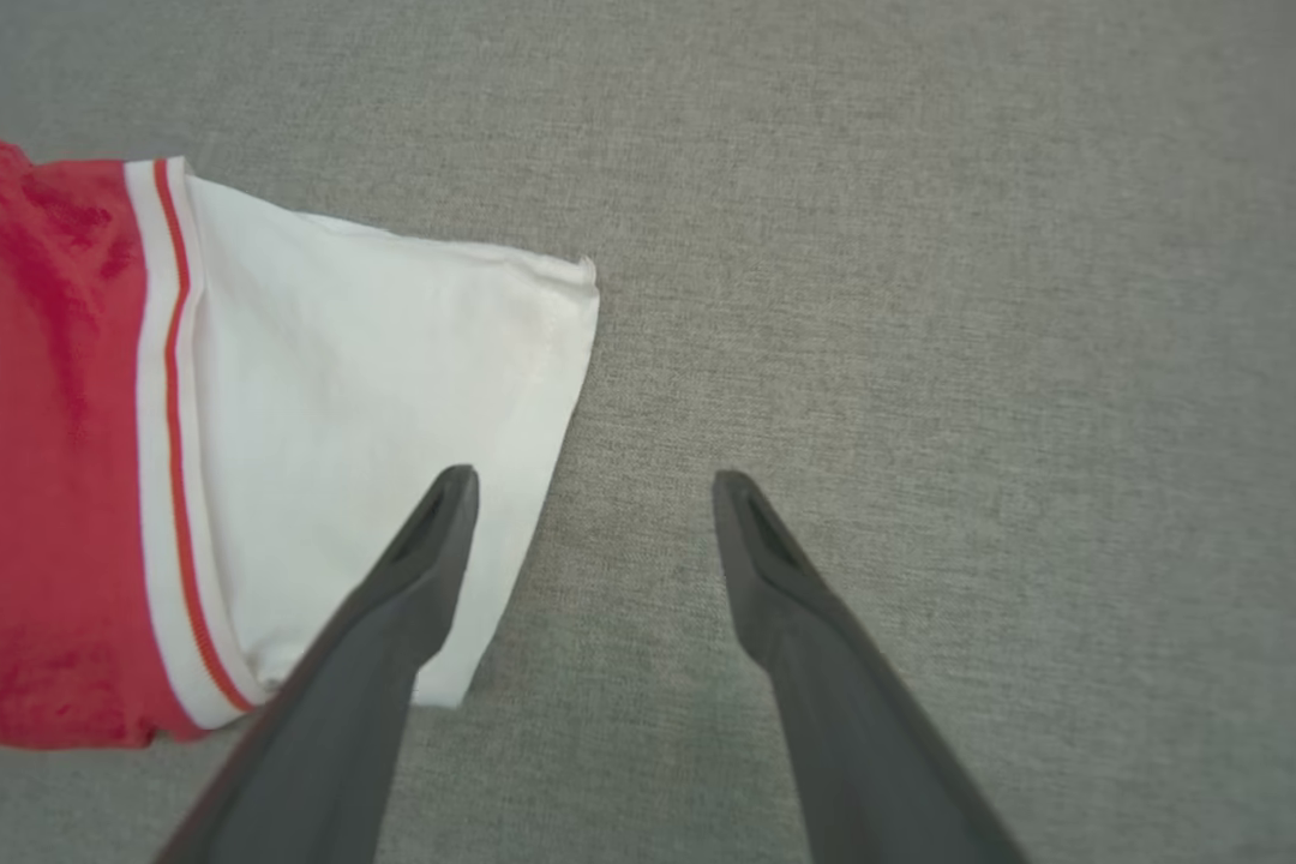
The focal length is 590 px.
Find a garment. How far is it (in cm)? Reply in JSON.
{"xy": [154, 376], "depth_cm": 15.1}
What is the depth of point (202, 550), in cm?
14.1
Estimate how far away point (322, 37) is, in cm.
20.3
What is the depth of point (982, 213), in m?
0.163
